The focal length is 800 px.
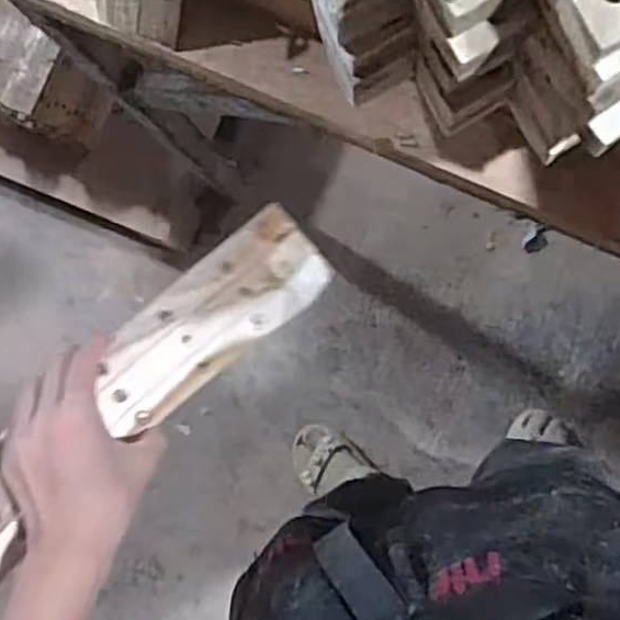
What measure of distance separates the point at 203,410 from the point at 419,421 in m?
0.354

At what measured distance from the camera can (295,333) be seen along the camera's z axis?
52.25 inches

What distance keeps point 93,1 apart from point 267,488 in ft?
3.046

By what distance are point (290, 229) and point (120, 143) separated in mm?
839

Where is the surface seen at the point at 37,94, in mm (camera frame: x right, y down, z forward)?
(-367, -291, 1071)

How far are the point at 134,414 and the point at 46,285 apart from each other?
951 millimetres

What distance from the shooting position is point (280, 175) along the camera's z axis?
138.6 centimetres

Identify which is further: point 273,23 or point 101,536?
point 273,23

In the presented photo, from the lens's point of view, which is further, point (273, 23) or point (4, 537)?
point (273, 23)

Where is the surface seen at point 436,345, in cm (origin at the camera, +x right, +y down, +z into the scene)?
(20.6, 5.6, 131.3)

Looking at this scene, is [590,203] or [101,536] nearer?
[101,536]

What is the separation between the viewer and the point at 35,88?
1064 millimetres

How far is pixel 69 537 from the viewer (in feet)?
1.404

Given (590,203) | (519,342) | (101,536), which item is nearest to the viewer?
(101,536)

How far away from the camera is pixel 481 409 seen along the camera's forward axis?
1.316 meters

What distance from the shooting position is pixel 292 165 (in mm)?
1381

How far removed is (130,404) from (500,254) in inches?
36.46

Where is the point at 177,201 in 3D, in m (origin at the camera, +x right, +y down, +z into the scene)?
(-0.207, -0.171, 1.246)

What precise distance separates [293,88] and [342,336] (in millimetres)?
819

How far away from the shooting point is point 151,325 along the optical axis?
506 millimetres

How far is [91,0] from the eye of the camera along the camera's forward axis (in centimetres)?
55.1

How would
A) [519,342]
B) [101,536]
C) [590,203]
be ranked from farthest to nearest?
[519,342]
[590,203]
[101,536]

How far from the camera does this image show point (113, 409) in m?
0.507
